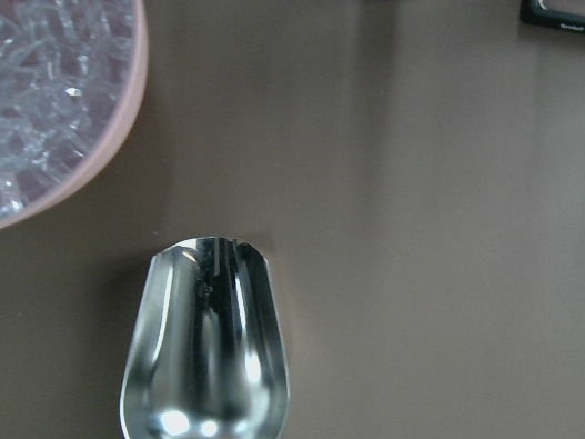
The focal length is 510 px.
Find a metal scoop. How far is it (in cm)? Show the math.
Pixel: (205, 380)
Endpoints: (125, 368), (287, 402)
Apparent size = √((287 - 125)² + (402 - 368)²) = 166 px
Actual size ≈ 9.7 cm
Depth = focal length · actual size / apparent size = 510 · 9.7 / 166 = 29.8 cm
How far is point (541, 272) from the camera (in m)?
0.35
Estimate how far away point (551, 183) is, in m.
0.35
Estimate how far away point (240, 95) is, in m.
0.33
